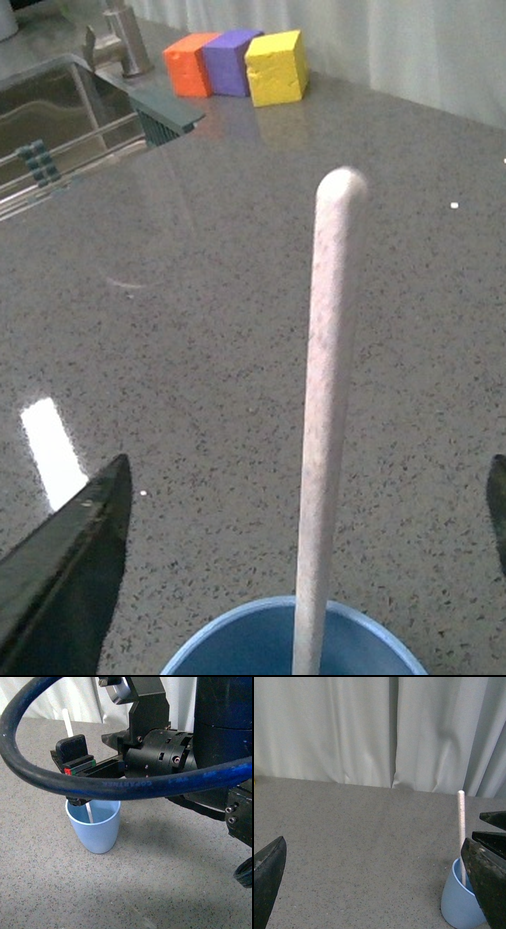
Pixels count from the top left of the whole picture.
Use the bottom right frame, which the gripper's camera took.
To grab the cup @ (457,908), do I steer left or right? right
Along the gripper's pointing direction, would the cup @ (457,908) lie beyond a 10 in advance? no
